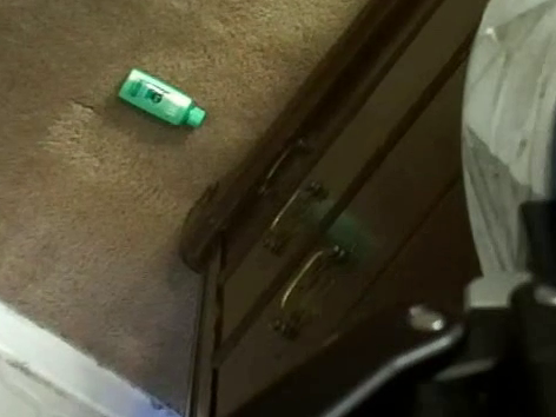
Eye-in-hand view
<question>Find the green bottle. Give the pixel, then the depth in inches.</question>
<answer>(160, 100), 42.2 inches</answer>
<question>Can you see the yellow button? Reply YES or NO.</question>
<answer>NO</answer>
<question>Determine the distance from the surface at (521, 33) to the surface at (271, 194).</question>
<answer>29.5 inches</answer>
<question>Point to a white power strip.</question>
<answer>white power strip not found</answer>
